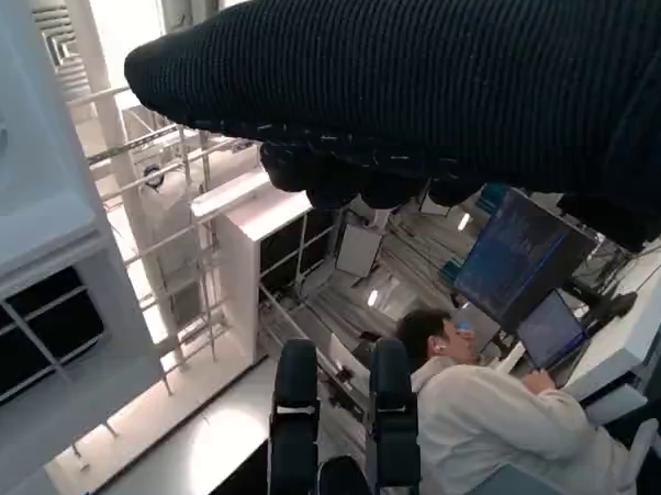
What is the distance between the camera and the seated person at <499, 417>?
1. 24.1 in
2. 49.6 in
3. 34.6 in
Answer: 3. 34.6 in
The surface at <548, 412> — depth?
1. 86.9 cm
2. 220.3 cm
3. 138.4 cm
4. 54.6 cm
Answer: 1. 86.9 cm
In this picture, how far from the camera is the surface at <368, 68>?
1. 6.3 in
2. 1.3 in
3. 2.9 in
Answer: 3. 2.9 in
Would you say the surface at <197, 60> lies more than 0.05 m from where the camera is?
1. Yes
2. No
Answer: 1. Yes
